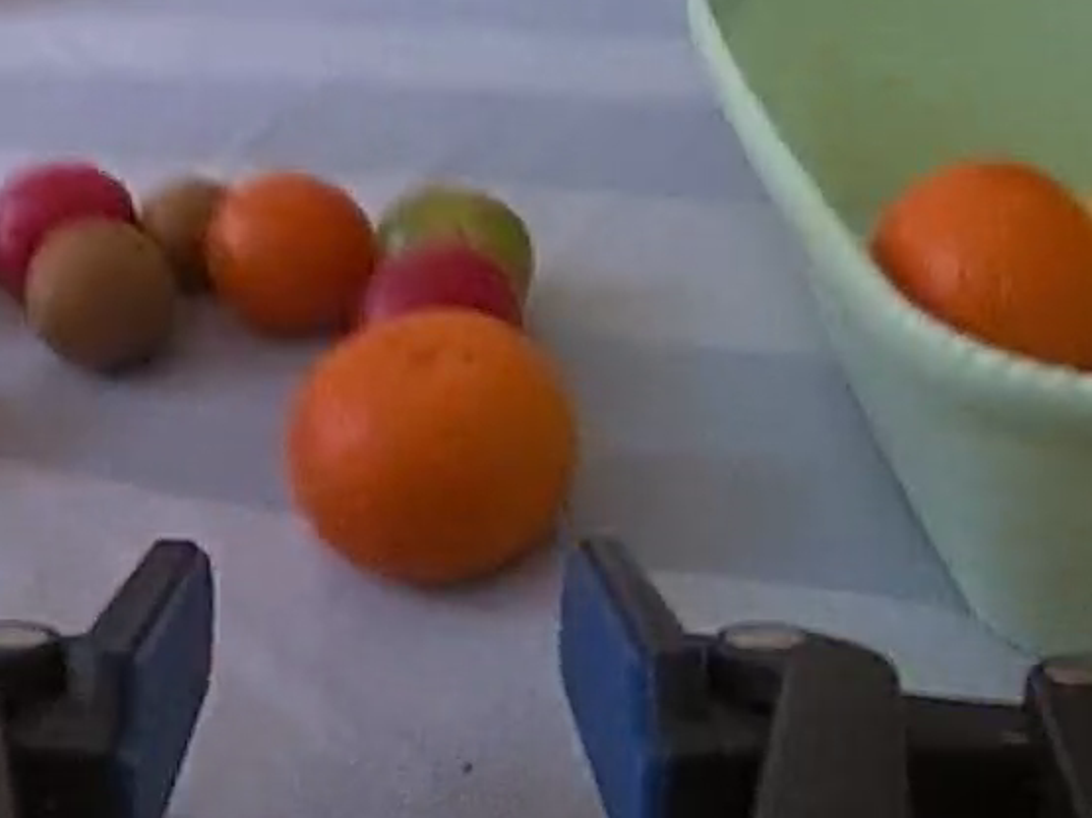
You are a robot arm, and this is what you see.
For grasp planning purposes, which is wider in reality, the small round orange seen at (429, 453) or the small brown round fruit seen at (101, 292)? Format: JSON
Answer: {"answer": "small round orange"}
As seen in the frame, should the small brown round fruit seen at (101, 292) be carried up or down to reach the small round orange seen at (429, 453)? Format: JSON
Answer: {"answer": "down"}
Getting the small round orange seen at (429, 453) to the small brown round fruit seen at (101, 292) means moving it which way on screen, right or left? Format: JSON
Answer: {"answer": "left"}
